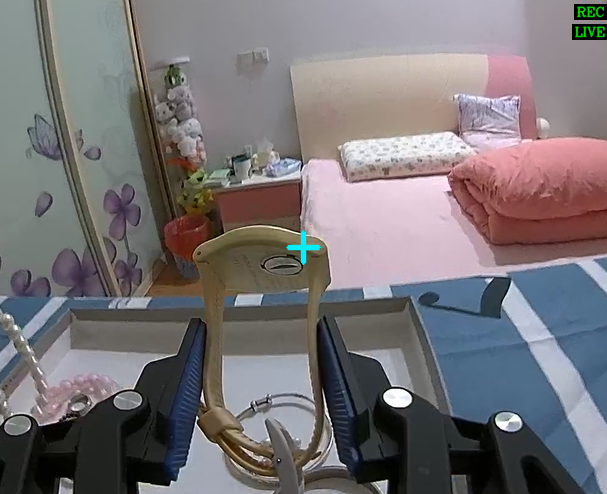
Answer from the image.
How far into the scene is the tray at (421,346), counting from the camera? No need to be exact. 26 centimeters
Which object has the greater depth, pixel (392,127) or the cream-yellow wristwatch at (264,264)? pixel (392,127)
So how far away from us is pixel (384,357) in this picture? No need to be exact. 28 centimeters
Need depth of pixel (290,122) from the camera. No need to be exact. 208 centimeters
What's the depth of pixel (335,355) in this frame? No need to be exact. 10 centimeters
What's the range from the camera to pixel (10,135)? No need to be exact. 98 centimeters
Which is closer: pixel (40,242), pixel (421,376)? pixel (421,376)
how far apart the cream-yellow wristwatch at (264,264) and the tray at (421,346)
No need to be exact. 18 centimeters
